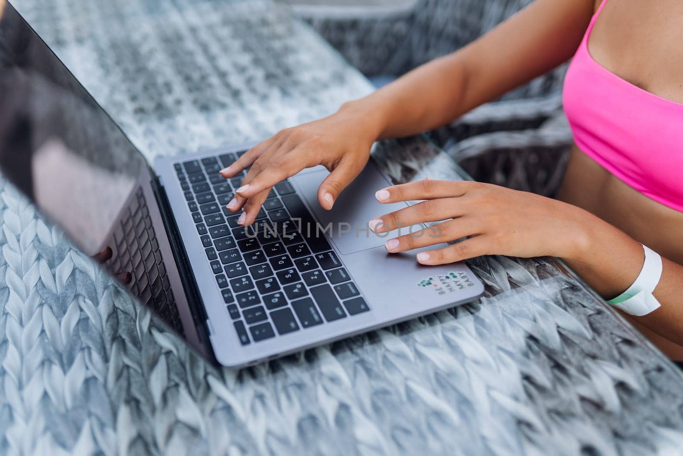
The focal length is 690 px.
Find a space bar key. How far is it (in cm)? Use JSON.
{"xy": [306, 223], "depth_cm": 59.6}
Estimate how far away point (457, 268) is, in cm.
53.9
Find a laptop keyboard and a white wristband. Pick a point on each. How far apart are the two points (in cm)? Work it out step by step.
Laptop keyboard: at (267, 257), depth ~ 55.7 cm
White wristband: at (642, 288), depth ~ 56.5 cm
Difference across the image ~ 30.7 cm
Depth difference = 56.5 - 55.7 = 0.8 cm
Straight-line distance = sqrt(difference across the image**2 + depth difference**2) = sqrt(30.7**2 + 0.8**2) = 30.7 cm
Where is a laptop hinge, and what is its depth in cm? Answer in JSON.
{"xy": [184, 270], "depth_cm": 55.0}
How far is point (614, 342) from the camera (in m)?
0.50
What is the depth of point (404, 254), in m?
0.55
